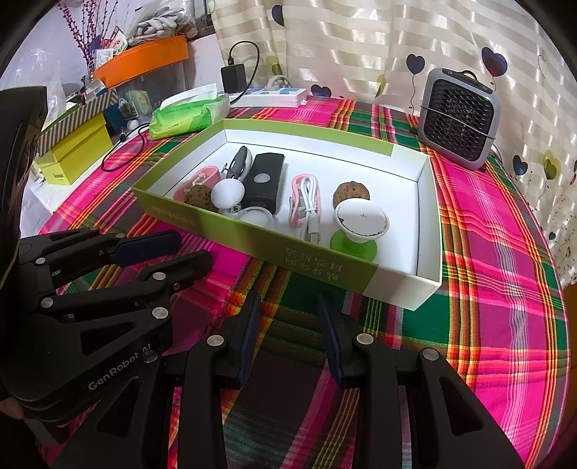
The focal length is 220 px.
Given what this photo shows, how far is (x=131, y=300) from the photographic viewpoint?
0.256ft

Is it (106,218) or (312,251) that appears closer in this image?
(312,251)

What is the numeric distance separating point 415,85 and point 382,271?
44.7cm

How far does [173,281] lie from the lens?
0.108 metres

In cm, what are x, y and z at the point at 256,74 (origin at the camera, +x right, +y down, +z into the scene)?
(-7.5, -40.0, 41.7)

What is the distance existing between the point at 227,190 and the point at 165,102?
0.306 m

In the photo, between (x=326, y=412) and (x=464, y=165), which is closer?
(x=326, y=412)

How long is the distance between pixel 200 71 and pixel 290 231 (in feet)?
1.990

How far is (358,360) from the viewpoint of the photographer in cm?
6.9

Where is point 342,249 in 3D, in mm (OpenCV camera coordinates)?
(36, 5, 141)

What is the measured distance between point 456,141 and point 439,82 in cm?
8.8

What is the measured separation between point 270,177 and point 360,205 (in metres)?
0.077

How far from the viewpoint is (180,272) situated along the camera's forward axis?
0.380 ft

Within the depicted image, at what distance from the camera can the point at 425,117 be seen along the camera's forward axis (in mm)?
234

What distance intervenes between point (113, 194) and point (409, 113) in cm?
57.1

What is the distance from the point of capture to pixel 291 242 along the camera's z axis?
0.115 meters

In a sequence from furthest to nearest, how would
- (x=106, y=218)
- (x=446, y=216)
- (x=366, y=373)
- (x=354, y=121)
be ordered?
(x=354, y=121) > (x=106, y=218) > (x=446, y=216) > (x=366, y=373)

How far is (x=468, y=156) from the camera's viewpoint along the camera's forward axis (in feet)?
0.704

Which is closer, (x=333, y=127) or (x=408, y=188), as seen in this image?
(x=408, y=188)

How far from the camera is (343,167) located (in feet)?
0.705

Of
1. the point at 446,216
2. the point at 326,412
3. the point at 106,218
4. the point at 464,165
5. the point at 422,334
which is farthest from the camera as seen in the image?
the point at 464,165

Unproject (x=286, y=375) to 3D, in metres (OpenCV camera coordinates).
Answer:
(0.000, 0.071, 0.102)

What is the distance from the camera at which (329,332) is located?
0.280 feet
